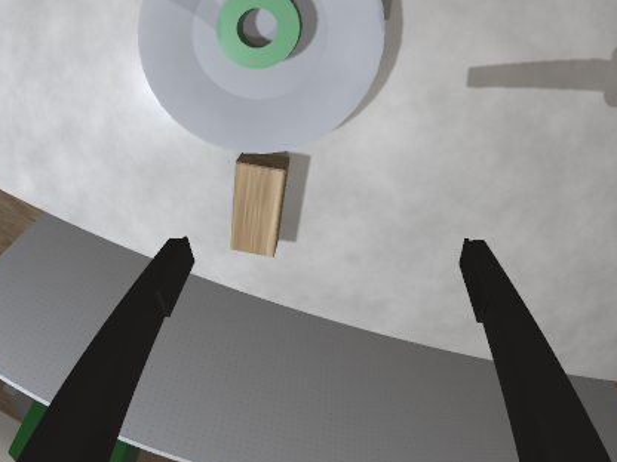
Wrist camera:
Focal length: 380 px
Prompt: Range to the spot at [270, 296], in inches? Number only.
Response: 17.3

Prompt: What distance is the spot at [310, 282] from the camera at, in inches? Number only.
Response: 16.5

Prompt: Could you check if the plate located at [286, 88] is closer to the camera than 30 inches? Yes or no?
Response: yes

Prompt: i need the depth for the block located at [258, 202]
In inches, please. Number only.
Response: 13.1

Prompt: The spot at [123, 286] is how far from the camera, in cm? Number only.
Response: 65.1

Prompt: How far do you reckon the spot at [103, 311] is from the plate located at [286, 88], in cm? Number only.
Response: 51.7

